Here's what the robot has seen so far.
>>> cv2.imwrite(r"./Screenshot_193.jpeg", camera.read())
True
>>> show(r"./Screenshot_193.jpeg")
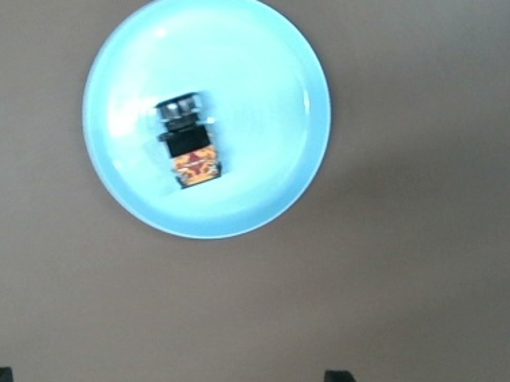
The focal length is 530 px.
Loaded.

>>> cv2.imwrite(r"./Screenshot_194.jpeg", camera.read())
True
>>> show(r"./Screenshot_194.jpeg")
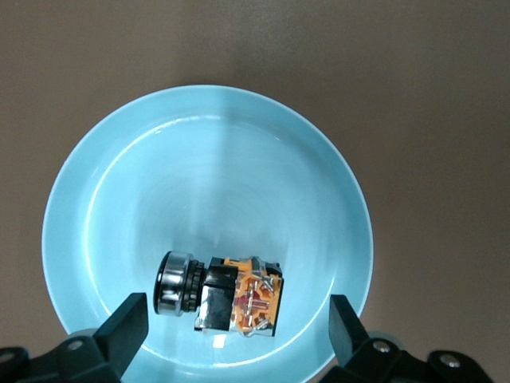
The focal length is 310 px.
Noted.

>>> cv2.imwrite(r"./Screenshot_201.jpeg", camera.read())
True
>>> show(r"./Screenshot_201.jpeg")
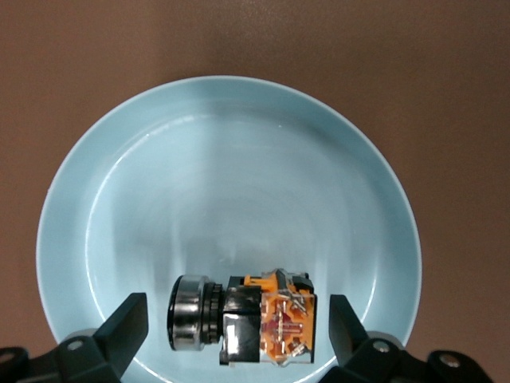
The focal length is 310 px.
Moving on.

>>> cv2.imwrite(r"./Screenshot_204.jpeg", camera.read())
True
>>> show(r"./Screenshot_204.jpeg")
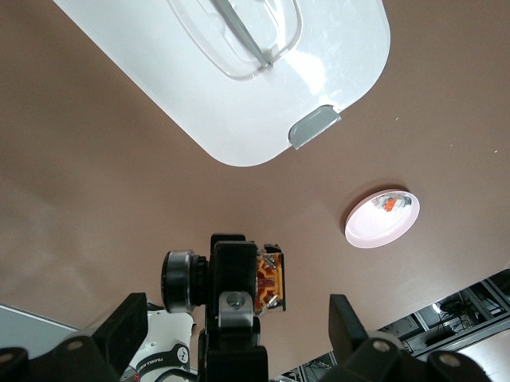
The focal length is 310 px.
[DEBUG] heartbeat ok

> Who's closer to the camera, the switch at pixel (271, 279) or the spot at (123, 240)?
The switch at pixel (271, 279) is closer to the camera.
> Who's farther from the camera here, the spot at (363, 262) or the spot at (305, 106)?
Farther: the spot at (363, 262)
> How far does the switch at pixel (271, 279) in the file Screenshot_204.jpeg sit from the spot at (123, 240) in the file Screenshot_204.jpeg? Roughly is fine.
roughly 53 centimeters
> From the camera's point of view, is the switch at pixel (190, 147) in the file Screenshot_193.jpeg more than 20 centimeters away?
yes
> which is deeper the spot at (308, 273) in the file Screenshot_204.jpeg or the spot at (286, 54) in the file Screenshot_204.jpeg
The spot at (308, 273) in the file Screenshot_204.jpeg is farther.
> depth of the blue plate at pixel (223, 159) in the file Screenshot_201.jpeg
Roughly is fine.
About 16 centimeters.
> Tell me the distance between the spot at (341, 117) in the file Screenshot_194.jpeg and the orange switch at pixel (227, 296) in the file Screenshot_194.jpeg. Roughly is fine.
It's about 12 centimeters.
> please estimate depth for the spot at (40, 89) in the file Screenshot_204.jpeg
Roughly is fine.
I'd estimate 42 centimeters.
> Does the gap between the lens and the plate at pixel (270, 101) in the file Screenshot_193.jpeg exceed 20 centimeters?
yes
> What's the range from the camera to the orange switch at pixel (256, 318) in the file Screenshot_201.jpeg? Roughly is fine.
It's 14 centimeters away.
